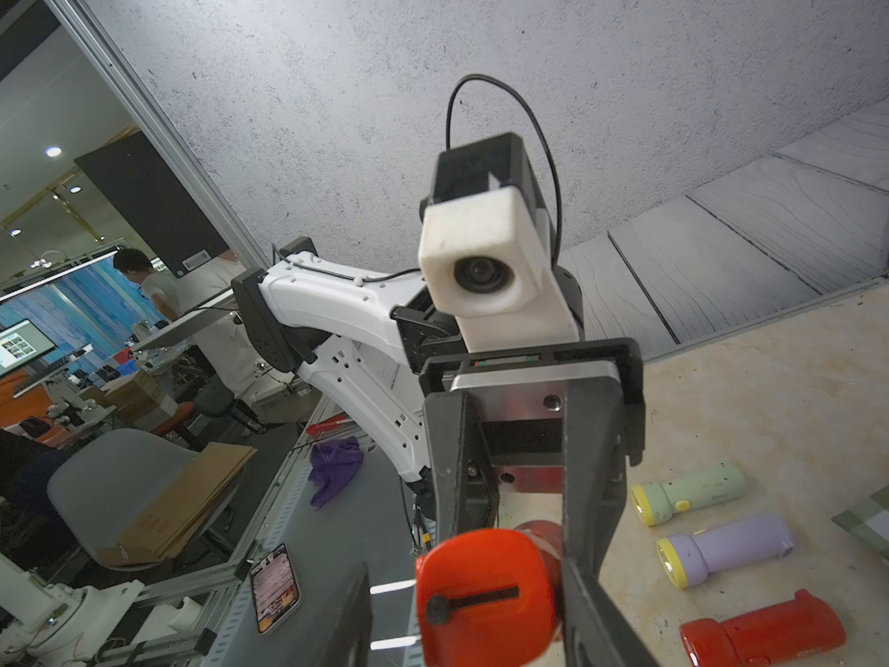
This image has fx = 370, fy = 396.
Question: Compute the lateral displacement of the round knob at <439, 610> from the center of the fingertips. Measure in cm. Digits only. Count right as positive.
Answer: -0.8

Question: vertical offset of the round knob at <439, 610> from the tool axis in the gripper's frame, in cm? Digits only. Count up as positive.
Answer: -0.7

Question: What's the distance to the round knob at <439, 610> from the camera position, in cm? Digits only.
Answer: 9.3

